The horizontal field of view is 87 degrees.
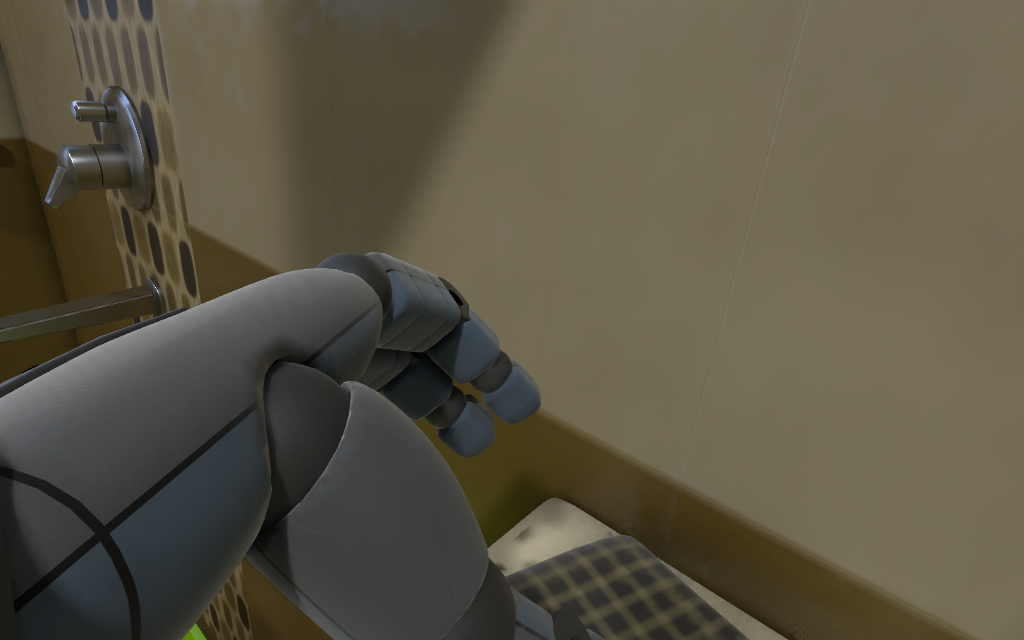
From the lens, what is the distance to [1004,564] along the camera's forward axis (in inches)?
7.62

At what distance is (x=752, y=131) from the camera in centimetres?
21.1

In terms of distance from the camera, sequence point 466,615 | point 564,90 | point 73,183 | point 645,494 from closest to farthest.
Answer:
point 466,615 < point 564,90 < point 645,494 < point 73,183

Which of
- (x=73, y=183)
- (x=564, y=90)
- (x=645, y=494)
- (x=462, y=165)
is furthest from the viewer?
(x=73, y=183)

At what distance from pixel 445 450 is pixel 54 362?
35.2cm

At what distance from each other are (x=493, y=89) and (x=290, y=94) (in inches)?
8.28

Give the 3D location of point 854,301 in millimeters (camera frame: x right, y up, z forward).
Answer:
(130, 7, 203)

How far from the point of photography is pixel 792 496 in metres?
0.238

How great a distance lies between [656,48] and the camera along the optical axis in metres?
0.227

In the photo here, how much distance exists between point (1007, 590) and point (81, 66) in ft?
3.336

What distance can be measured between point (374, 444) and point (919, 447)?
0.714 feet

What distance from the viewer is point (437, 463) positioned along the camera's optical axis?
0.079 metres

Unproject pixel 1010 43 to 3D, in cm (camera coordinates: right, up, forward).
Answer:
(14.9, 8.2, 16.0)

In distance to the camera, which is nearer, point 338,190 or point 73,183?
point 338,190

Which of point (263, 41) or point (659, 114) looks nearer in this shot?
point (659, 114)

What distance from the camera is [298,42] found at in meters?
0.389

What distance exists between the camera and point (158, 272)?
2.386 ft

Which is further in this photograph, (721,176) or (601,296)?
(601,296)

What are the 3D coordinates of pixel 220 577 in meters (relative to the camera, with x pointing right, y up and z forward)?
(-0.030, -0.027, 0.056)

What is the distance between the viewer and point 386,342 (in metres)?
0.130

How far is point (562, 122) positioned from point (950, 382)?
19.2 cm

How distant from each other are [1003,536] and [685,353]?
12.8cm

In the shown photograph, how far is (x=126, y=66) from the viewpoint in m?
0.614
